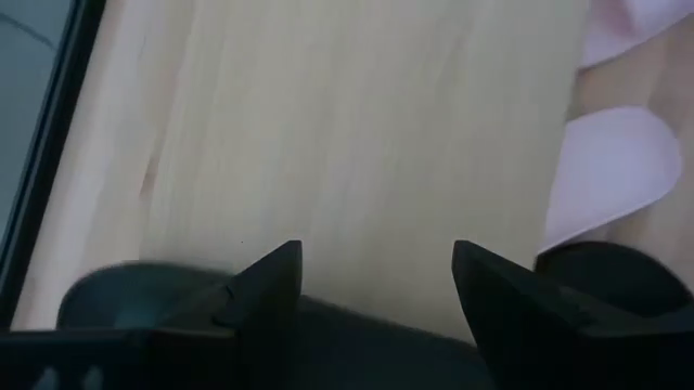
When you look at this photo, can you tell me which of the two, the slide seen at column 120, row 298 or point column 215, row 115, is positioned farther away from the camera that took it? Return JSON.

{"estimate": "point column 215, row 115"}

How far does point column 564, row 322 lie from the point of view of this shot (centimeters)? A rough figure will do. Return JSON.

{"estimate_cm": 6}

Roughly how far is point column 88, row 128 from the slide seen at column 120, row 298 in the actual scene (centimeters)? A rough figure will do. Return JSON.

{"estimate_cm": 33}

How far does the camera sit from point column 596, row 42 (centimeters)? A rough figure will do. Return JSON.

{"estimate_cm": 28}

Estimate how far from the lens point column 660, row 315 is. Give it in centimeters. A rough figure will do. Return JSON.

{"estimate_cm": 23}

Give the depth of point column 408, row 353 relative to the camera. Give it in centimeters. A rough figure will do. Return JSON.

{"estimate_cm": 14}

